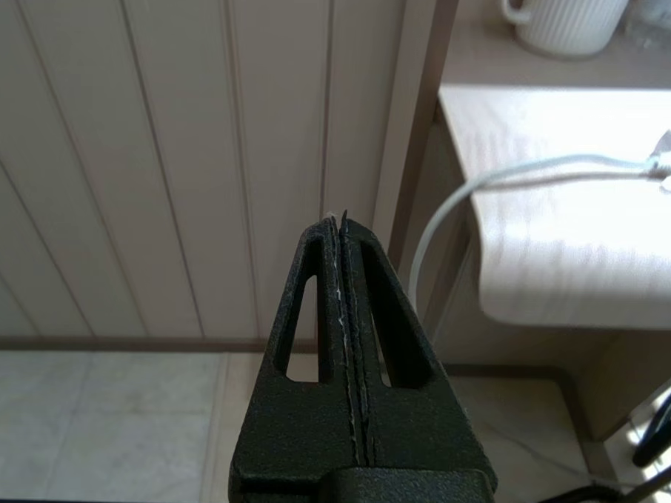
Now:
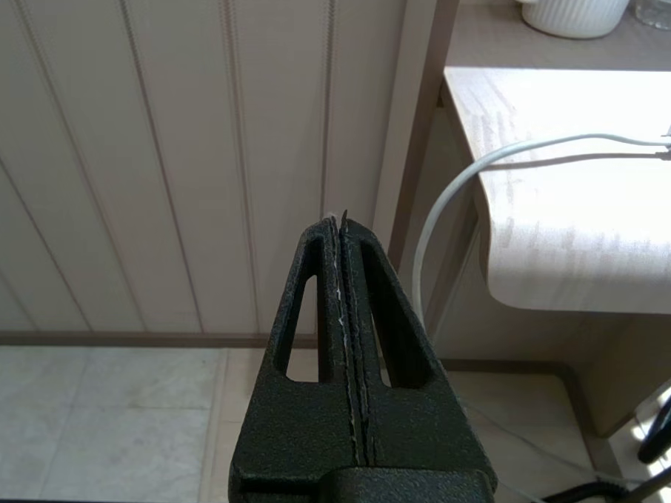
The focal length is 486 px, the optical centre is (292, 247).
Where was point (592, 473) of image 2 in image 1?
[588, 477]
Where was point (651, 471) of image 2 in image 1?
[645, 475]
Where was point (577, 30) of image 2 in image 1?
[568, 48]
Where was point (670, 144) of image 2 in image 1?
[654, 165]
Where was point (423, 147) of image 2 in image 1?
[419, 162]
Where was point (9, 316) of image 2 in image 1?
[13, 322]
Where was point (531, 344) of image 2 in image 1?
[527, 350]
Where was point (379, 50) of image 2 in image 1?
[377, 65]
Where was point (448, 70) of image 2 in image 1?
[443, 89]
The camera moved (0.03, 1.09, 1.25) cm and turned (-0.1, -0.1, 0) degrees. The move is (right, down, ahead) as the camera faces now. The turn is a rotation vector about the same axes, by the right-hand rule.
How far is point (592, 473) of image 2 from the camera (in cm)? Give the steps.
In image 1: (588, 477)
Lens distortion: small
Without the rotation = (588, 477) rotated by (0.1, 0.1, 0) degrees = (589, 476)
Parallax in x = 589 - 592 = -3 px, too small to triangulate
Depth ≈ 82.8 cm
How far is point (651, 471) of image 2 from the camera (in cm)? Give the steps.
In image 1: (645, 475)
Lens distortion: too large to triangulate
Depth ≈ 81.8 cm
